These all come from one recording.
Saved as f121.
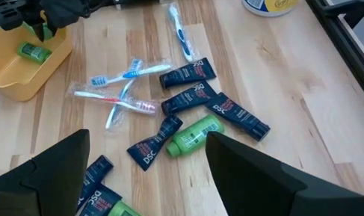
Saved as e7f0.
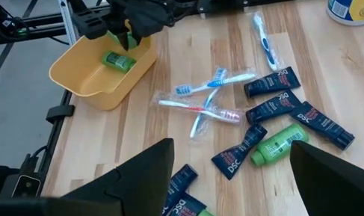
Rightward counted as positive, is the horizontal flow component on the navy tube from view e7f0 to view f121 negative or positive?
Negative.
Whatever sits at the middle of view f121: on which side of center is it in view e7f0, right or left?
Right.
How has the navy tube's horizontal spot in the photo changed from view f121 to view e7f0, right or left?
Right.
